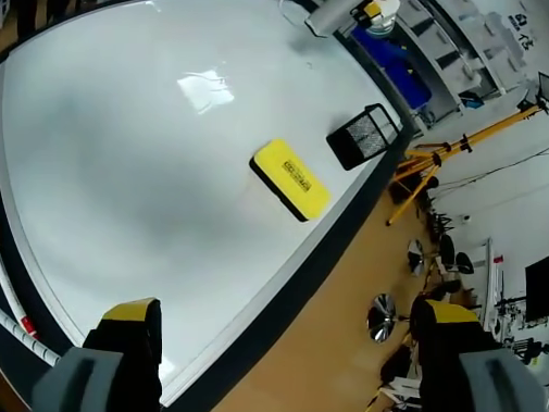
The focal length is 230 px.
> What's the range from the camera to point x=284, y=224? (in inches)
11.3
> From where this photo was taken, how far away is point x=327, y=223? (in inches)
12.8
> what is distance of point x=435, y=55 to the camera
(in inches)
47.0
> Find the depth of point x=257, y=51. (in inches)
14.6
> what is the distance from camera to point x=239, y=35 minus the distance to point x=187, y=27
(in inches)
2.3
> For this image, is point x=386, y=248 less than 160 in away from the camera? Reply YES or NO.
YES
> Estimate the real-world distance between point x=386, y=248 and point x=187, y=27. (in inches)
72.2
